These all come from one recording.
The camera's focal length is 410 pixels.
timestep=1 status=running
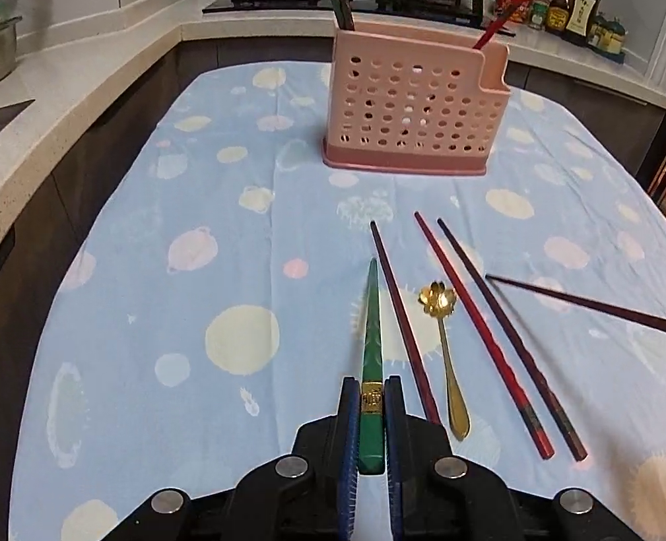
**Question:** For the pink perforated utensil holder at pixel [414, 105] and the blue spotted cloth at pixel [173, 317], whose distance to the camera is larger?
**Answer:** the pink perforated utensil holder

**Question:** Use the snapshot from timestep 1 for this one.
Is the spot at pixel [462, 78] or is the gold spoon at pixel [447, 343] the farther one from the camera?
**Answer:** the spot at pixel [462, 78]

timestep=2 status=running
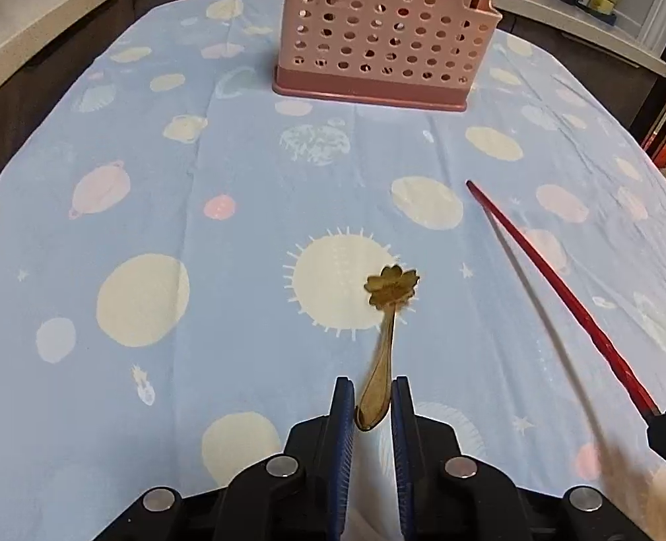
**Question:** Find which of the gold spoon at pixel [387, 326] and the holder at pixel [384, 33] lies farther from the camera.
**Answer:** the holder

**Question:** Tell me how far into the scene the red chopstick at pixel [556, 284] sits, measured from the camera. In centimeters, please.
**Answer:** 22.1 cm

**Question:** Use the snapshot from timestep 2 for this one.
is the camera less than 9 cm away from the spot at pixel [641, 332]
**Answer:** no

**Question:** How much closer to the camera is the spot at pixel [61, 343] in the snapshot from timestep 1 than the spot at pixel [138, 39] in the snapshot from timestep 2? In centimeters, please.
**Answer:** 14.4 cm

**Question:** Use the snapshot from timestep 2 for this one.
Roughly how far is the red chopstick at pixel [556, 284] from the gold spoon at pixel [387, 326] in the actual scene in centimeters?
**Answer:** 11.3 cm

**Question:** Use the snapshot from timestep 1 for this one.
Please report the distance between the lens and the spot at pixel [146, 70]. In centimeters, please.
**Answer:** 58.5 cm

